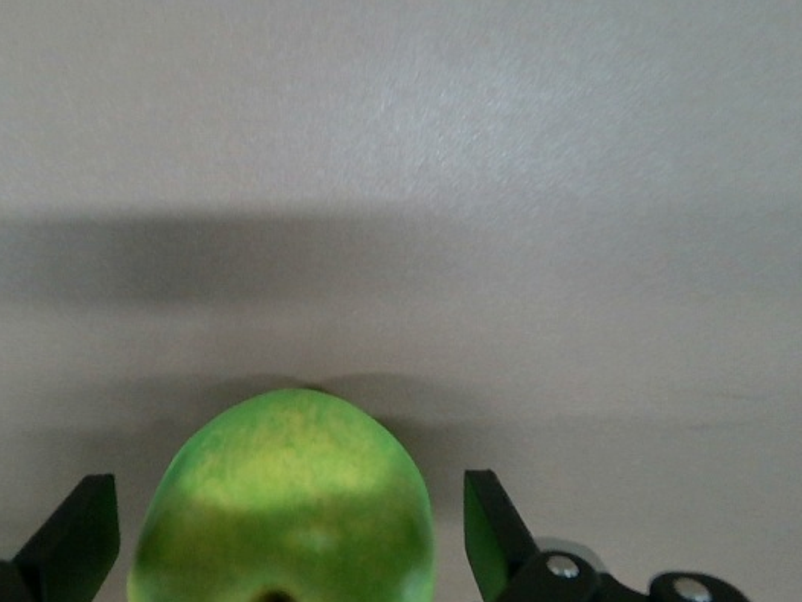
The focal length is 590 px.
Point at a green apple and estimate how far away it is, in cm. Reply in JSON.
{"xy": [290, 511], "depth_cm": 13.3}
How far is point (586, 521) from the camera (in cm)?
19.4
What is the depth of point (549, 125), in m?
0.18
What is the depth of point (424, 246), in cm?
18.3
